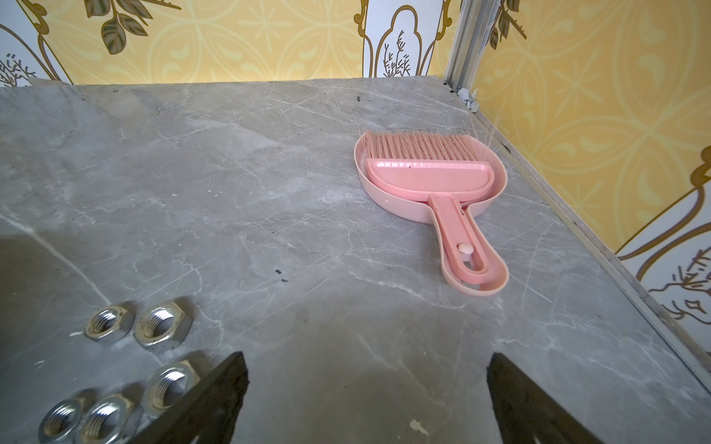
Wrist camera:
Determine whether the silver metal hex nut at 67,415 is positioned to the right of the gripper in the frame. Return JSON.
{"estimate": false}
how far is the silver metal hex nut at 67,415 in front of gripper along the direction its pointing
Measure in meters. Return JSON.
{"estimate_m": 0.008}
